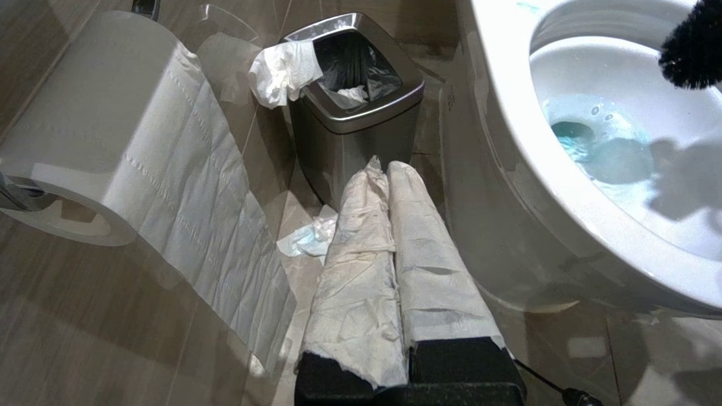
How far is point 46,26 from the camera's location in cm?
23.9

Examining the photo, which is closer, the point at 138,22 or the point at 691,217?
the point at 138,22

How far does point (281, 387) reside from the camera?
704 mm

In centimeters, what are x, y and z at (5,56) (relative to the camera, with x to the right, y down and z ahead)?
(-18.8, -7.8, 21.5)

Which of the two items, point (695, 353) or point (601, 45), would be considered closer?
point (601, 45)

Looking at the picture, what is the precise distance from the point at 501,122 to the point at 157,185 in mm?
361

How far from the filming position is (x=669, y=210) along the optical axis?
545 mm

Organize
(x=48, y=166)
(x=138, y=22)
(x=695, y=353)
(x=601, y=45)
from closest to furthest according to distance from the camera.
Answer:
1. (x=48, y=166)
2. (x=138, y=22)
3. (x=601, y=45)
4. (x=695, y=353)

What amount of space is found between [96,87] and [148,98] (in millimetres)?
23

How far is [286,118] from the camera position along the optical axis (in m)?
0.802

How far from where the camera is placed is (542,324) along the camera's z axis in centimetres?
75.1

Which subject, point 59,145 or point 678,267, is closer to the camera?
point 59,145

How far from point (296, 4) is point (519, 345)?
75.1 cm

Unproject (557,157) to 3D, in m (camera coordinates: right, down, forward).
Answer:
(0.192, -0.045, 0.423)

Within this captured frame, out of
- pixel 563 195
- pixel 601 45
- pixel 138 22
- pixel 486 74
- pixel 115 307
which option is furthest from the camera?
pixel 601 45

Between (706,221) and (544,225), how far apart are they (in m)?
0.236

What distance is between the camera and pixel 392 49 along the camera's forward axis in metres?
0.683

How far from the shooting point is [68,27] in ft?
0.830

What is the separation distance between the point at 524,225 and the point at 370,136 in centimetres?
27.0

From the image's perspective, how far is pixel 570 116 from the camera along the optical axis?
0.678 metres

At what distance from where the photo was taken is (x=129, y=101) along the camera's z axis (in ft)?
0.645

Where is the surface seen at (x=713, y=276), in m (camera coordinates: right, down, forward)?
(0.285, 0.060, 0.352)

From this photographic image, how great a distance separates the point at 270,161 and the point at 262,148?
60mm
